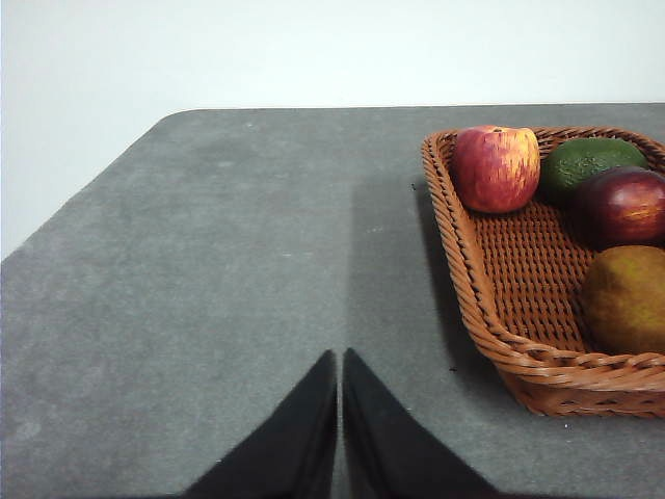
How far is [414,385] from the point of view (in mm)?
262

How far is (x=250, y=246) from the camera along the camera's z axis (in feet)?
1.26

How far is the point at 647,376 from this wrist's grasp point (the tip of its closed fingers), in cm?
13.9

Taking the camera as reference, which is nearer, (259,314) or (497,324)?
(497,324)

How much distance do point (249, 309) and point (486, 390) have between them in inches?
6.22

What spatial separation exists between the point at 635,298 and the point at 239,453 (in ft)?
0.76

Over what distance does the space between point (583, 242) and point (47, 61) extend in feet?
2.38

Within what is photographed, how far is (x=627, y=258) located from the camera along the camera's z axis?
0.26m

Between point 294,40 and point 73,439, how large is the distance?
1.869 feet

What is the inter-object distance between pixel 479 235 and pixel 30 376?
1.039ft

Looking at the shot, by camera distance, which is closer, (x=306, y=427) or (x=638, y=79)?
(x=306, y=427)

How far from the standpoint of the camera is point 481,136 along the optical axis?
1.213 feet

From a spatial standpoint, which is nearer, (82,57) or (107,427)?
(107,427)

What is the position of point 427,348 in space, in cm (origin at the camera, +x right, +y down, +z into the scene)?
(5.2, 6.0, 28.5)

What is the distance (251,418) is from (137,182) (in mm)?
335

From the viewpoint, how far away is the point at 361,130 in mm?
615

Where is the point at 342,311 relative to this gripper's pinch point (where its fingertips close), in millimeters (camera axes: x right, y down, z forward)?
(0, 11, 192)

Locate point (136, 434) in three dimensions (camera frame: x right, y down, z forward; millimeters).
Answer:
(-103, 93, 239)

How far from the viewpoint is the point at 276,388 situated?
262mm

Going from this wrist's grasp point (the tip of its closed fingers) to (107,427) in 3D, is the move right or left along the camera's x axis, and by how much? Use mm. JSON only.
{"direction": "left", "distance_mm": 120}

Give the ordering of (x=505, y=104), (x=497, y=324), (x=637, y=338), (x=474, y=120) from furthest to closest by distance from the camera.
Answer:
(x=505, y=104) → (x=474, y=120) → (x=637, y=338) → (x=497, y=324)

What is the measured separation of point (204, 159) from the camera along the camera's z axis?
54.2cm

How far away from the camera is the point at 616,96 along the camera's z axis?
69.1 centimetres

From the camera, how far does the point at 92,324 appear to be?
12.16 inches

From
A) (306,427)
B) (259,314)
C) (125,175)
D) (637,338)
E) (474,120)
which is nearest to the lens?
(306,427)

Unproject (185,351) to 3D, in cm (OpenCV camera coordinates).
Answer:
(-9.4, 6.2, 28.7)

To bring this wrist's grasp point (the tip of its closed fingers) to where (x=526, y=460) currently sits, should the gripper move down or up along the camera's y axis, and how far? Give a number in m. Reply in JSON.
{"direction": "down", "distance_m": 0.069}
